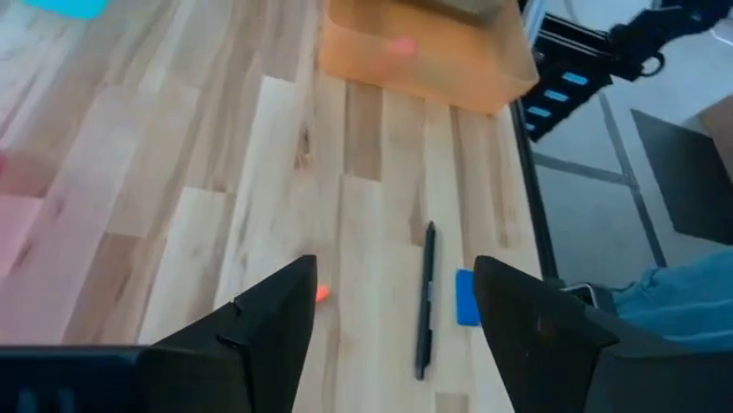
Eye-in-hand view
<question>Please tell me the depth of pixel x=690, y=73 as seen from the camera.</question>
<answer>277.0 cm.</answer>
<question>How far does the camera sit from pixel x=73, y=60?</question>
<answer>33.1 cm.</answer>
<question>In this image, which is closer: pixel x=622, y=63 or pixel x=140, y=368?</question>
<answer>Pixel x=140, y=368.</answer>
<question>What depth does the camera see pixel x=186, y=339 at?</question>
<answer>6.1 cm.</answer>
